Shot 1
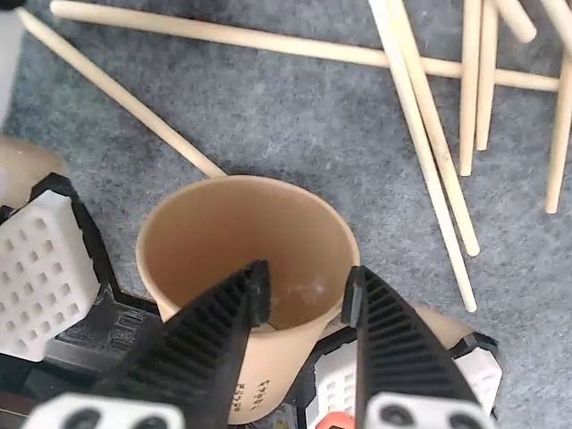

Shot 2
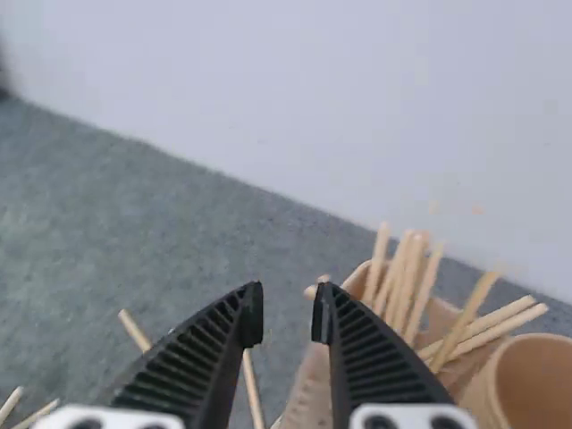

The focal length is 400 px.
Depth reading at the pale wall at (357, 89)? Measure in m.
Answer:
0.382
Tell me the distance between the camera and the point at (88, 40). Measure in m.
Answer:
0.469
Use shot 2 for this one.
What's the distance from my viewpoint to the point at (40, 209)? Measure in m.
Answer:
0.400
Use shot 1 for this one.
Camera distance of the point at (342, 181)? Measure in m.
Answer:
0.177
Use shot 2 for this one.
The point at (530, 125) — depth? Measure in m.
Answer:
0.347
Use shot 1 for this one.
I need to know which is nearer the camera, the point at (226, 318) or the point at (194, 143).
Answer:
point at (226, 318)
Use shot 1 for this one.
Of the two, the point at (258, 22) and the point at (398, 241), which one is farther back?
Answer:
point at (398, 241)
